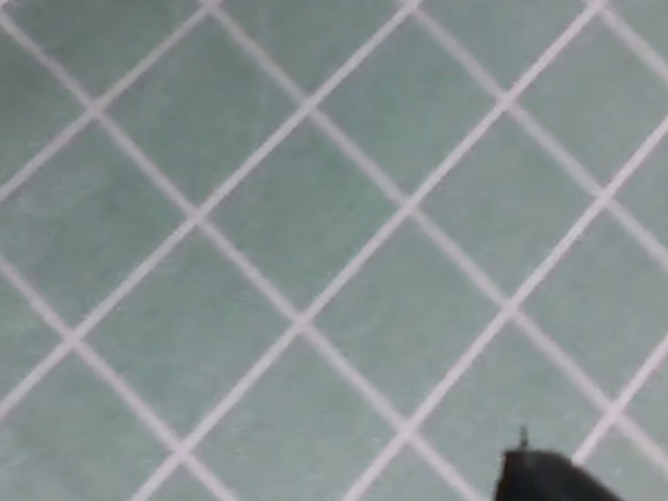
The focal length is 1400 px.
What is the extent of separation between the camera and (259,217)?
0.353 m

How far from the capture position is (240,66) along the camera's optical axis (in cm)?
35.9

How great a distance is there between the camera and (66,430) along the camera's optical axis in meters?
0.316

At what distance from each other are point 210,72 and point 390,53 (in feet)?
0.184

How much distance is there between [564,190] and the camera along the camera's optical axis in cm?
40.8

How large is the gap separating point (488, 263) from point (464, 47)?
0.202 feet

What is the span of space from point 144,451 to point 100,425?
0.012 metres

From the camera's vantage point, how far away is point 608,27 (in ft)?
1.407

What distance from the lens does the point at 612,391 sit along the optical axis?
0.402 meters

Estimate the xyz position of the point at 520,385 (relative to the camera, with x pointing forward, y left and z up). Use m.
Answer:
(0.386, -0.049, -0.036)

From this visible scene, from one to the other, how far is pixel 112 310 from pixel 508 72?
0.143 meters

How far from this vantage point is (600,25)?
427 mm

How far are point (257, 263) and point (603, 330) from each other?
0.358 ft

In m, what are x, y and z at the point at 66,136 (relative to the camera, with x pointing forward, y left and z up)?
(0.329, 0.064, 0.027)

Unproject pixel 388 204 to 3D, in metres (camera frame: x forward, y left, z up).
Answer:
(0.375, -0.014, 0.012)

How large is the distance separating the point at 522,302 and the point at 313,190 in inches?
2.73

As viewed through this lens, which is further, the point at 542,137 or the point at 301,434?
the point at 542,137

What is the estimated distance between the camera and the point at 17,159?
321mm

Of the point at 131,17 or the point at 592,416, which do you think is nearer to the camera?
the point at 131,17

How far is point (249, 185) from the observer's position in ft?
1.161
